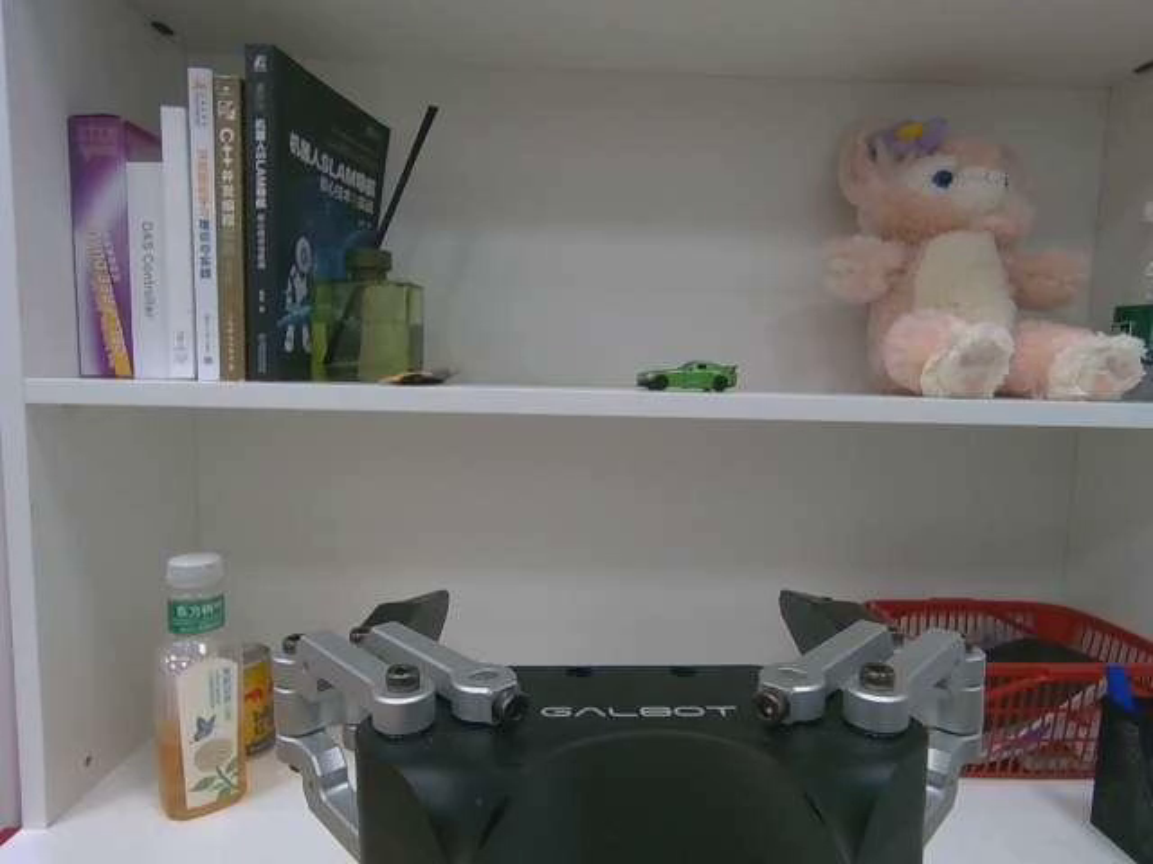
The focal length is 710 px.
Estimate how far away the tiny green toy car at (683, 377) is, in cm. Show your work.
Real size ≈ 8.3 cm
Edge pixels: (636, 377), (737, 377)
Apparent size = 737 - 636 = 101 px
Distance = focal length · real size / apparent size = 710 · 8.3 / 101 = 58.3 cm
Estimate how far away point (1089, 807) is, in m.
0.599
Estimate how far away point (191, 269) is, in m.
0.553
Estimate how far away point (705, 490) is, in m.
0.770
